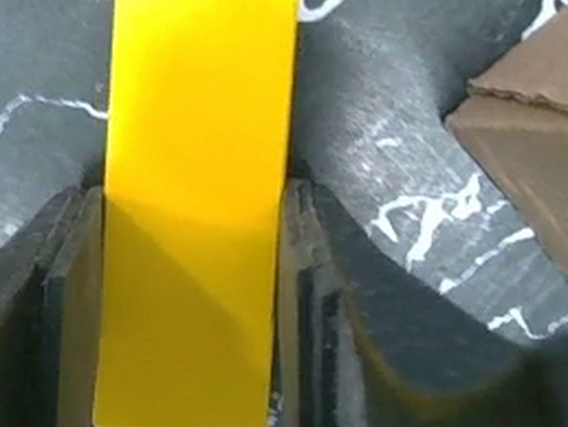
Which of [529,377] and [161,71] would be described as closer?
[529,377]

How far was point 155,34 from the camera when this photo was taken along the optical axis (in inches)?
5.25

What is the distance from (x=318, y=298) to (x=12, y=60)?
0.074 meters

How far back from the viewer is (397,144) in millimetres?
155

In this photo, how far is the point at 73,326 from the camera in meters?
0.120

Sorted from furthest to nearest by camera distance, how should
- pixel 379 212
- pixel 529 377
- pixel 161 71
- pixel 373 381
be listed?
pixel 379 212 → pixel 161 71 → pixel 373 381 → pixel 529 377

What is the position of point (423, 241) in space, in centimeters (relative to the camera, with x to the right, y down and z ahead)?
(2.5, 0.5, 15.9)

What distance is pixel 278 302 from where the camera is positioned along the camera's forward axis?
0.474 feet

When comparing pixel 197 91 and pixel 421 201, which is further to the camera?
pixel 421 201

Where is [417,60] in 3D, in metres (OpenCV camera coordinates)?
(0.023, -0.027, 0.152)

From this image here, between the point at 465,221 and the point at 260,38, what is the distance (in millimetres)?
52

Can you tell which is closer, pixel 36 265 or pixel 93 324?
pixel 36 265

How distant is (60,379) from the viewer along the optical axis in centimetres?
11.0

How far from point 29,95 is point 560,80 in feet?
0.288

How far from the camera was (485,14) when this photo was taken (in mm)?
151

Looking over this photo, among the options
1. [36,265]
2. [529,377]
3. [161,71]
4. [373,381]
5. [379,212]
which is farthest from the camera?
[379,212]

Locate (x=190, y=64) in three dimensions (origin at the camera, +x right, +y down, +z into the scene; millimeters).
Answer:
(-15, -23, 135)

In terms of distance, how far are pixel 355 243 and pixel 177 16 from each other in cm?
4.7

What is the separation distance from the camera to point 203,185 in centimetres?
13.9

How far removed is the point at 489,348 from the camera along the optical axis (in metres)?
0.079

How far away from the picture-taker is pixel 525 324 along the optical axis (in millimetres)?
164

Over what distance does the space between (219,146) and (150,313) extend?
30 millimetres

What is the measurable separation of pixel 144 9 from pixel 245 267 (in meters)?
0.044
